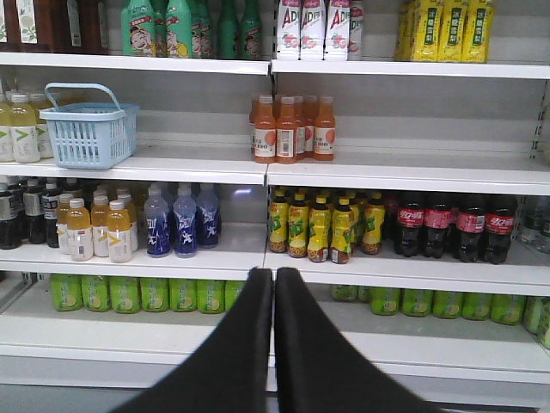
Prompt: i need the depth for the basket at (88, 126)
[feet] Digits only.
Response: 3.6

Prompt: Tell me which of the spot at pixel (508, 380) and the spot at pixel (199, 138) is more distant from the lens.
Response: spot at pixel (199, 138)

Prompt: Tell me if the spot at pixel (202, 333) is beyond 10 ft from the camera. Write 1 for yes and 0 for no.
Response: 0

